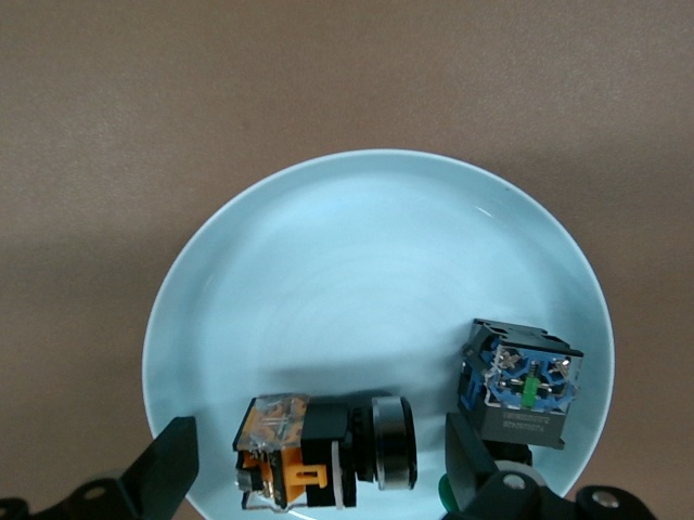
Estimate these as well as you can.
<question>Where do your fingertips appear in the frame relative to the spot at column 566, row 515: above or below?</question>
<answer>Above.</answer>
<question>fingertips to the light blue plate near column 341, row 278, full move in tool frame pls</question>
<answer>Right by 0.3 in, up by 2.2 in, forward by 0.5 in.</answer>
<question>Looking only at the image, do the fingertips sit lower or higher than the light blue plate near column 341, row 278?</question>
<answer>Lower.</answer>
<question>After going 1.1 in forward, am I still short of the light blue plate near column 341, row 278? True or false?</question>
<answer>False.</answer>
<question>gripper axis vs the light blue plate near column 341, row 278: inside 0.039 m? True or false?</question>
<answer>False.</answer>
